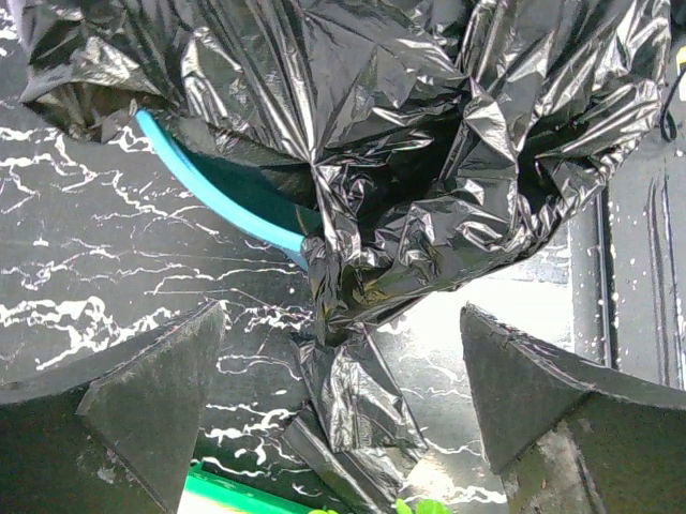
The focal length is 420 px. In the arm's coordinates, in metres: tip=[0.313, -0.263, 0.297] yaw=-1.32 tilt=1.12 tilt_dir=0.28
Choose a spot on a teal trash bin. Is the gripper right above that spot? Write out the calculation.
Teal trash bin: pixel (222, 192)
Where the gripper would land: (342, 321)
Gap right in the image: about -0.050 m
Gap up in the image: about 0.052 m
Image right, in the arm's axes = (cos(yaw), sin(yaw)) = (cos(-1.32), sin(-1.32)) = (0.248, -0.969)
Image up, in the arm's axes = (-sin(yaw), cos(yaw)) = (0.969, 0.248)
Move = gap right * image right + gap up * image up = -0.050 * (0.248, -0.969) + 0.052 * (0.969, 0.248) = (0.038, 0.061) m
New position = tip + move = (0.313, -0.263) + (0.038, 0.061) = (0.351, -0.202) m
Length of the move = sqrt(0.038^2 + 0.061^2) = 0.072 m
Lined up (within 0.02 m)? 0.072 >= 0.02, so no
